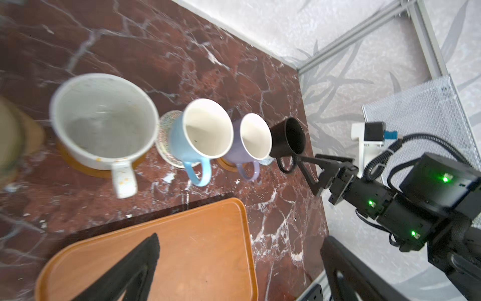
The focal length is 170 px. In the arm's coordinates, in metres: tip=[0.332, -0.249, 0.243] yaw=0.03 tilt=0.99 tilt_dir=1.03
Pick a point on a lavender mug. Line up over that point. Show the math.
Lavender mug: pixel (259, 144)
Going straight down, the gripper lands at: (144, 224)
Error right in the image ≈ 0.191 m
Error up in the image ≈ 0.142 m
Image right, in the arm's axes = (cos(yaw), sin(yaw)) = (cos(0.03), sin(0.03)) = (1.000, 0.030)
Image up, in the arm's axes = (-sin(yaw), cos(yaw)) = (-0.030, 1.000)
Move = error right × image right + error up × image up = 0.191 × (1.000, 0.030) + 0.142 × (-0.030, 1.000) = (0.187, 0.148) m
Target = tip + move = (0.332, -0.249) + (0.187, 0.148) = (0.519, -0.101) m
Length of the move = √(0.187² + 0.148²) = 0.238 m
Lined up already (within 0.02 m)? 0.238 ≥ 0.02, so no
